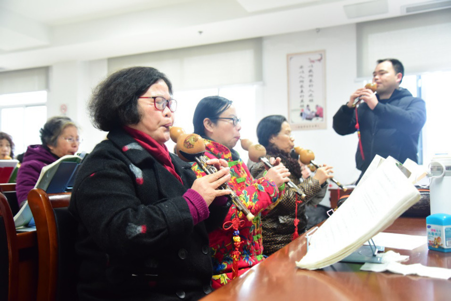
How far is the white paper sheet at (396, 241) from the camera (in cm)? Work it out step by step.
Endpoints: (372, 239), (427, 243)
Physical size: about 15.8 cm
Size in pixels = sqrt((427 - 372)^2 + (243 - 239)^2) = 55 px
Focal length: about 380 px
Depth = focal length * physical size / size in pixels = 380 * 15.8 / 55 = 109.2 cm
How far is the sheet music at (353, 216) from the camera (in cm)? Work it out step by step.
Endpoints: (297, 266), (407, 169)
Physical size: about 29.5 cm
Size in pixels = sqrt((407 - 297)^2 + (266 - 169)^2) = 147 px
Depth = focal length * physical size / size in pixels = 380 * 29.5 / 147 = 76.3 cm
